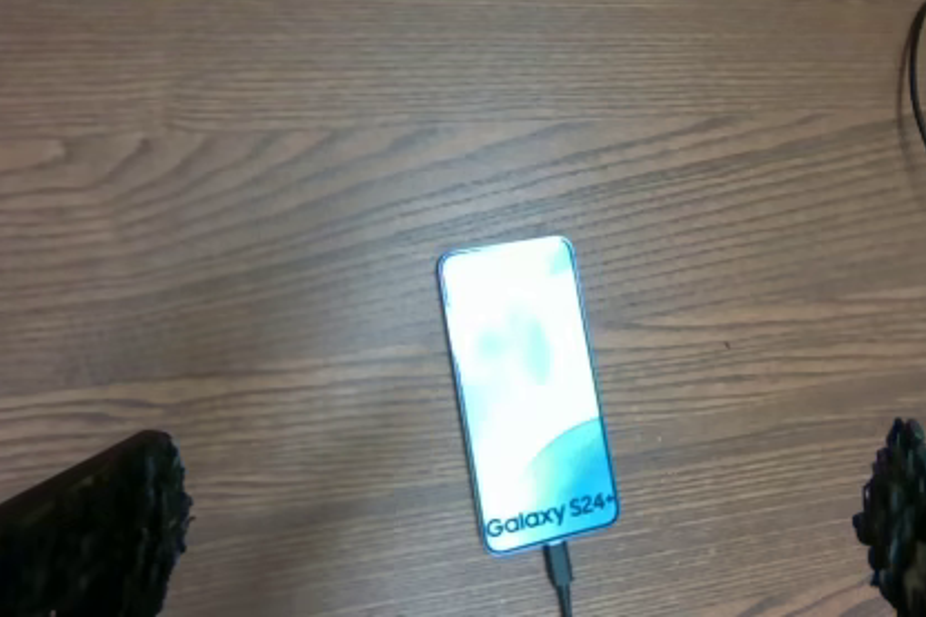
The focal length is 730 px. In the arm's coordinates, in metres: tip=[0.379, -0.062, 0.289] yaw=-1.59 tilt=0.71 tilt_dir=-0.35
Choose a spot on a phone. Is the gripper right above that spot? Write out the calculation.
Phone: pixel (515, 312)
Spot straight below the gripper: (383, 394)
Error right in the picture: about 0.067 m
Error up in the picture: about 0.043 m
Picture right, in the arm's axes = (cos(yaw), sin(yaw)) = (cos(-1.59), sin(-1.59)) = (-0.019, -1.000)
Picture up, in the arm's axes = (-sin(yaw), cos(yaw)) = (1.000, -0.019)
Move = error right * picture right + error up * picture up = 0.067 * (-0.019, -1.000) + 0.043 * (1.000, -0.019) = (0.042, -0.068) m
Target = tip + move = (0.379, -0.062) + (0.042, -0.068) = (0.421, -0.130) m
Distance to move = sqrt(0.042^2 + (-0.068)^2) = 0.080 m
Lined up (within 0.02 m)? 0.080 >= 0.02, so no
